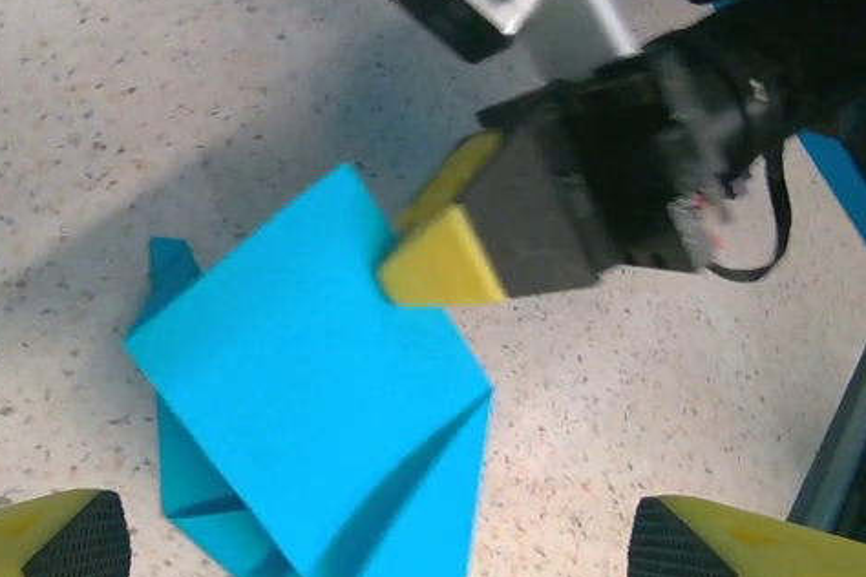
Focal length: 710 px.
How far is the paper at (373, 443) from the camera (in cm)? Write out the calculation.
Real span ≈ 11.1 cm
Edges: (174, 520), (488, 399)
Span in pixels = √((488 - 174)² + (520 - 399)²) = 337 px
Depth = focal length × real span / span in pixels = 710 × 11.1 / 337 = 23.4 cm
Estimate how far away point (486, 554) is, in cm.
28.9
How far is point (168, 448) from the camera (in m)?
0.24
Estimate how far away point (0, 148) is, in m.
0.24
